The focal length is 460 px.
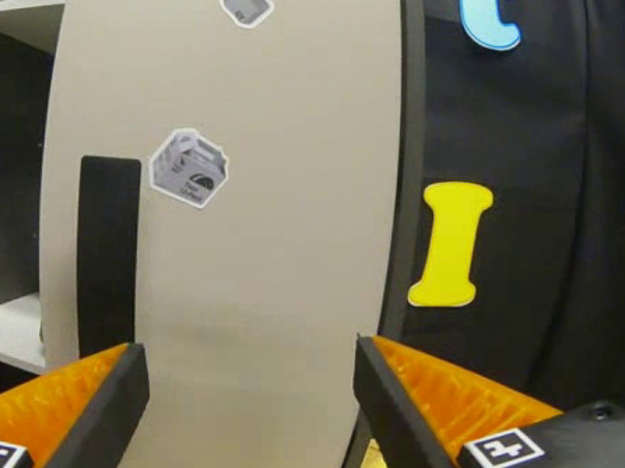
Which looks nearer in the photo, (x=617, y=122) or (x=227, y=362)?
(x=227, y=362)

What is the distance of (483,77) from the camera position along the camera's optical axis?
901 millimetres

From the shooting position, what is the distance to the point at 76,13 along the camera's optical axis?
26.5 centimetres

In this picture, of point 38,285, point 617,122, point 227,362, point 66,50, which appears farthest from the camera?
point 617,122

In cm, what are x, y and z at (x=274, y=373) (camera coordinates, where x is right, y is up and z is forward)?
(-2.6, -13.1, 34.8)

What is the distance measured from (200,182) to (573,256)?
0.979 m

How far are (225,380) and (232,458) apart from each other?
108mm

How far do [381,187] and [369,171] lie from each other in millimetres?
17

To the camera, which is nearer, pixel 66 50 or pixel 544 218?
pixel 66 50

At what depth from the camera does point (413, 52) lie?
318mm

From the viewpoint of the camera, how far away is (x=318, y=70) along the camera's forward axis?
12.02 inches

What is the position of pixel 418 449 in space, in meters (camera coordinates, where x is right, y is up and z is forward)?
(0.027, -0.059, 0.093)

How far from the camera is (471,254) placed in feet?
3.137

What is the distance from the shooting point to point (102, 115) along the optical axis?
28.7 cm

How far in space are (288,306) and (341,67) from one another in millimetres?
207

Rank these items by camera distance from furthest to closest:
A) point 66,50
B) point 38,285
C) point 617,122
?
point 617,122 → point 38,285 → point 66,50

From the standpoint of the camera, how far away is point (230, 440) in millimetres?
361

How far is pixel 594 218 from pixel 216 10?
3.300ft

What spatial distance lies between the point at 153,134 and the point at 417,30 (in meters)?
0.228

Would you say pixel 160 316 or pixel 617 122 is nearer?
pixel 160 316

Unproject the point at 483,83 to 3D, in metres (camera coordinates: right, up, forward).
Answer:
(0.398, 0.361, 0.903)

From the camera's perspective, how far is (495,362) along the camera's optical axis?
99.9 centimetres

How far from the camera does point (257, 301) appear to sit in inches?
13.11
